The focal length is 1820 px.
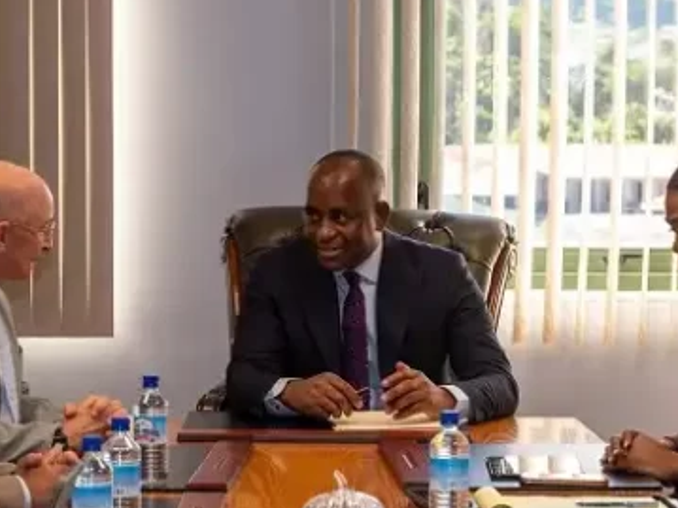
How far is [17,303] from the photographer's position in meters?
6.37

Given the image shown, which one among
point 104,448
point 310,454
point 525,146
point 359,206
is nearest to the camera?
point 104,448

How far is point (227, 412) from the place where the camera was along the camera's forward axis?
480cm

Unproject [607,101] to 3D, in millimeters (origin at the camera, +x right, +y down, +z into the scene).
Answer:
(936, -534, 6355)

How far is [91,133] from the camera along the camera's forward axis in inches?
249

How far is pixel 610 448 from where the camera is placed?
3.93 metres

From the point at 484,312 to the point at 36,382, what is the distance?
2142 mm

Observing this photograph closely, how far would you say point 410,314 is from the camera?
497 centimetres

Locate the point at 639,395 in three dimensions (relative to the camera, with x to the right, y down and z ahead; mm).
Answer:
(1082, 510, 6532)

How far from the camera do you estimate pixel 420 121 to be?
250 inches

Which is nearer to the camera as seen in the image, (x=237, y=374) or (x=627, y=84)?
(x=237, y=374)

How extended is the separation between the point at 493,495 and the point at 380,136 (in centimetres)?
309

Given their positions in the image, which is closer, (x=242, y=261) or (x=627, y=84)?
(x=242, y=261)

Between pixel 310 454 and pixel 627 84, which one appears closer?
pixel 310 454

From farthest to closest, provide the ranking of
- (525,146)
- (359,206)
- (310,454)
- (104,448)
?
(525,146) → (359,206) → (310,454) → (104,448)

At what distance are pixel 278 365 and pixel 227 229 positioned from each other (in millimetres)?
686

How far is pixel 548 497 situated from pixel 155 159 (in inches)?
128

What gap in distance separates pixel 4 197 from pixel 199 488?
1366 millimetres

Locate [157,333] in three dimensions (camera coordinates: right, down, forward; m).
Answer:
(-0.65, 0.28, 6.51)

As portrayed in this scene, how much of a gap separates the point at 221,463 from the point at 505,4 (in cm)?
294

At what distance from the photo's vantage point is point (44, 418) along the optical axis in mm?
4878

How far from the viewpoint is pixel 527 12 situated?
6334mm

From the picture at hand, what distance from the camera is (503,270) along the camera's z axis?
17.7ft
